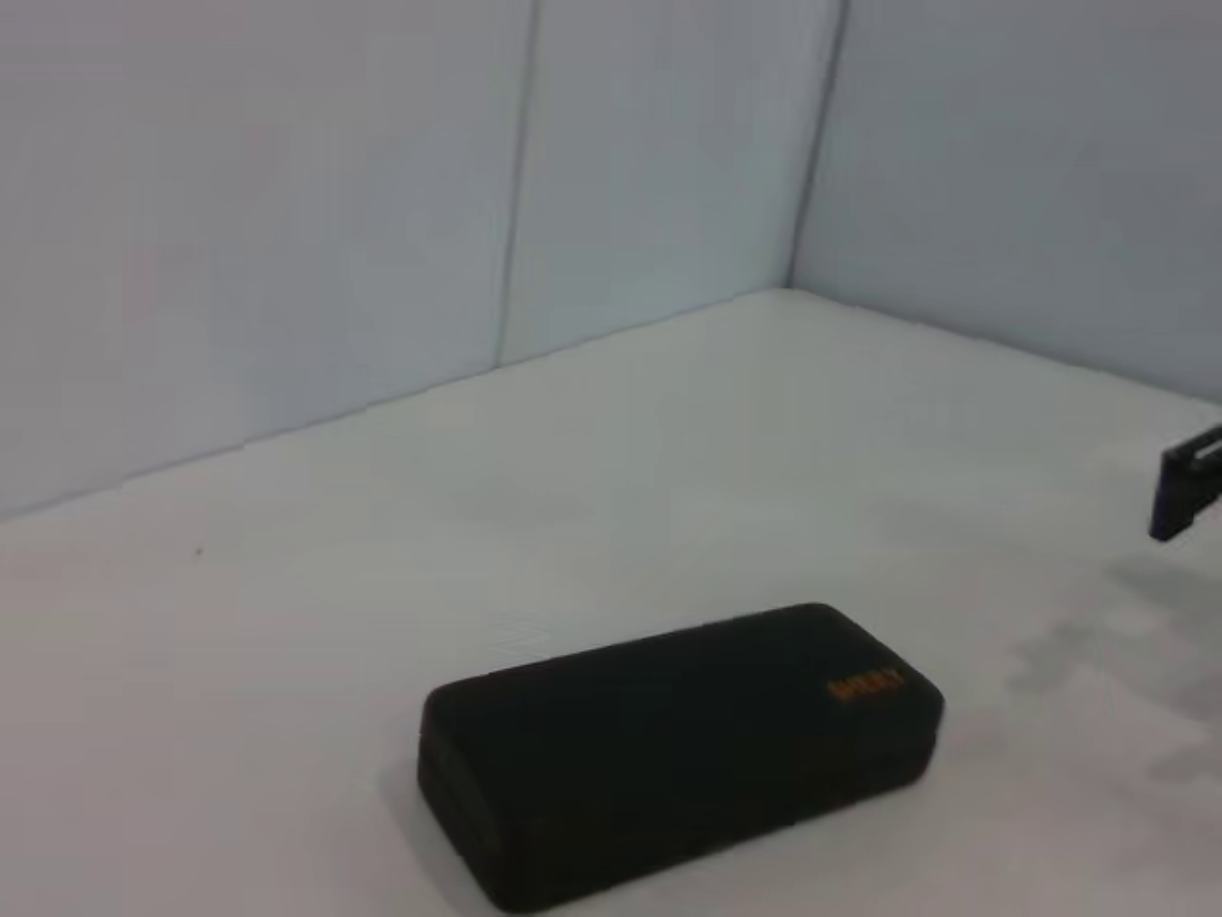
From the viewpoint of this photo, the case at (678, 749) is 0.339 m away.
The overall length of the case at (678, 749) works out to 0.167 m.
